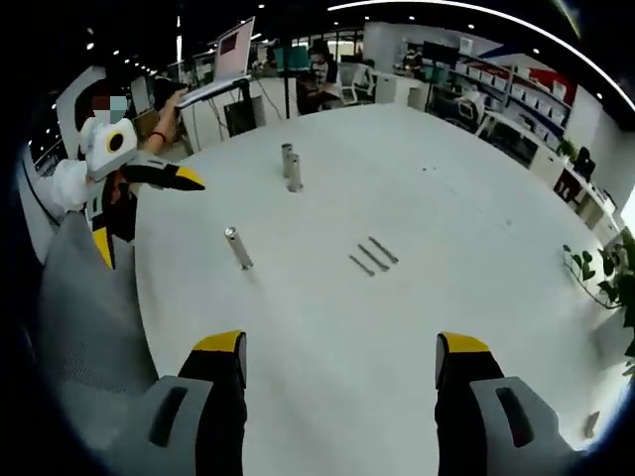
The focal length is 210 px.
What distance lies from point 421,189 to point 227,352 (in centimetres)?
39.2

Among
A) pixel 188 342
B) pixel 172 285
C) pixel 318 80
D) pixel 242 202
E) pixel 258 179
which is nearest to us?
pixel 188 342

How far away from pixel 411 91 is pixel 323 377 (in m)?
3.981

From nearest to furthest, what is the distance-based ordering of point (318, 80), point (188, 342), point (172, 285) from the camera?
1. point (188, 342)
2. point (172, 285)
3. point (318, 80)

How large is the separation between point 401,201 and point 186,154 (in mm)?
2699

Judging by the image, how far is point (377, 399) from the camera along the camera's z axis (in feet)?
0.513

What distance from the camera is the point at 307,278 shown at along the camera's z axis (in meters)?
0.243

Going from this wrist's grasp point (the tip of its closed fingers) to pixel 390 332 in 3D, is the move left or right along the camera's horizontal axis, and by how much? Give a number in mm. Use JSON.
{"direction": "right", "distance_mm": 60}

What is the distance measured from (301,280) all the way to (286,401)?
13.8 centimetres

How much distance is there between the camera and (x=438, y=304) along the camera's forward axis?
0.219 metres

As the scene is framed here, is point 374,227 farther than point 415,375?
Yes

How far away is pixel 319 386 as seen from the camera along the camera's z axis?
166 millimetres

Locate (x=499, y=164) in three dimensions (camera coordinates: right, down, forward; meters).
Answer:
(0.594, -0.275, 0.520)

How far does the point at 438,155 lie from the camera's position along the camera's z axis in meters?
0.480

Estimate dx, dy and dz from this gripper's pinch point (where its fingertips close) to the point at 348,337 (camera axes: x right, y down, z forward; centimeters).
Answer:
(1.5, 3.6, 7.3)

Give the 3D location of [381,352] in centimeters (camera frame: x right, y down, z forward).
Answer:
(5.2, 11.2, 18.8)

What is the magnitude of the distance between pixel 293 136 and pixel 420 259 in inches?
17.96

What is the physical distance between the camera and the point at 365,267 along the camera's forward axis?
253mm

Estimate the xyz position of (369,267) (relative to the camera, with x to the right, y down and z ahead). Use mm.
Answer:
(48, 31, 254)

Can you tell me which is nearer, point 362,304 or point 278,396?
point 278,396

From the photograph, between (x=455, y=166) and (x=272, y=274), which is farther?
(x=455, y=166)

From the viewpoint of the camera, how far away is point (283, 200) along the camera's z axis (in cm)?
33.2

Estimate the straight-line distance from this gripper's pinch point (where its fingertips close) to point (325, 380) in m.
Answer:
0.084

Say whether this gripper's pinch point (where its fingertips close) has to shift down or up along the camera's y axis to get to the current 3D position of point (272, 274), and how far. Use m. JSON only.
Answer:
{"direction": "up", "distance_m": 0.023}

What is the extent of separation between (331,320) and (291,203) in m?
0.197

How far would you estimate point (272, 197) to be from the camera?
1.108 ft

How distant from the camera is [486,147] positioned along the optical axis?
2.015ft
